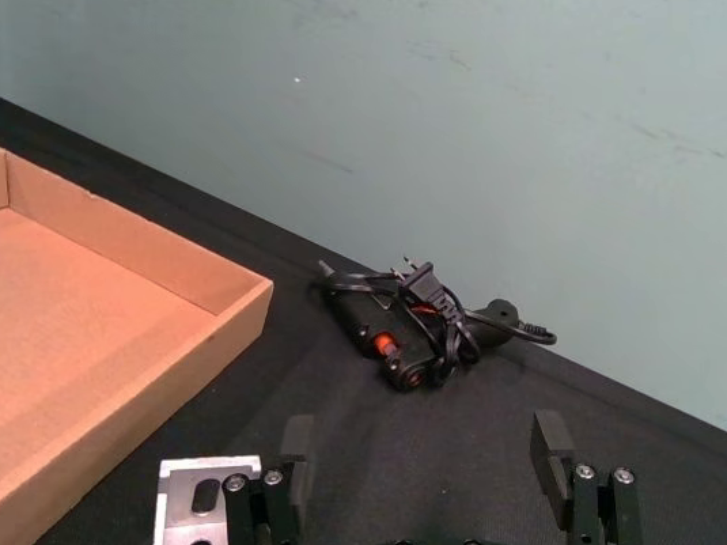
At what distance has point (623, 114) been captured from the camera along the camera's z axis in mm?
588

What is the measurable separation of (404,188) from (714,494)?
490 millimetres

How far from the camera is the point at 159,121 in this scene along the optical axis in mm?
799

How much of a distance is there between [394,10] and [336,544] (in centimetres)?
58.5

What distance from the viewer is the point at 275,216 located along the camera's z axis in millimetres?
798

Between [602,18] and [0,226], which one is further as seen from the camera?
[602,18]

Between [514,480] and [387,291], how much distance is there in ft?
0.458

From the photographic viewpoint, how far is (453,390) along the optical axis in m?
0.334

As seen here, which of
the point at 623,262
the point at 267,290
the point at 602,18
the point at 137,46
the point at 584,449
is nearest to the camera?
the point at 267,290

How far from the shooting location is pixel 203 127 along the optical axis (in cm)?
77.7

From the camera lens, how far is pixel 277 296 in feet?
1.195

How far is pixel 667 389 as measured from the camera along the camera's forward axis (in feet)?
2.307

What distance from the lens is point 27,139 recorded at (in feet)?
1.464

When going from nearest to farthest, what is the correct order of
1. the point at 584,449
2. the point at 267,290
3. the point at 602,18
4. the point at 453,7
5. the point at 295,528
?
the point at 295,528 < the point at 267,290 < the point at 584,449 < the point at 602,18 < the point at 453,7

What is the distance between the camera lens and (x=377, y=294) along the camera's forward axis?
0.358 m

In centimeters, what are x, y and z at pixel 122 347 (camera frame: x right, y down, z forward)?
(-12.5, 3.9, 28.2)

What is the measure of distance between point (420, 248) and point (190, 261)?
457 millimetres

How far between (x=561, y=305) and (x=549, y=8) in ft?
1.196

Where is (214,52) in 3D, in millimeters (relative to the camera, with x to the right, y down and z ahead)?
(-203, -300, 724)

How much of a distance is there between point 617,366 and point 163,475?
26.40 inches

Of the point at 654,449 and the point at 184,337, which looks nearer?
the point at 184,337

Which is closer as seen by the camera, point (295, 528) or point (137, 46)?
point (295, 528)

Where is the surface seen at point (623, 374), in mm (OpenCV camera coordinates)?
(353, 139, 716)
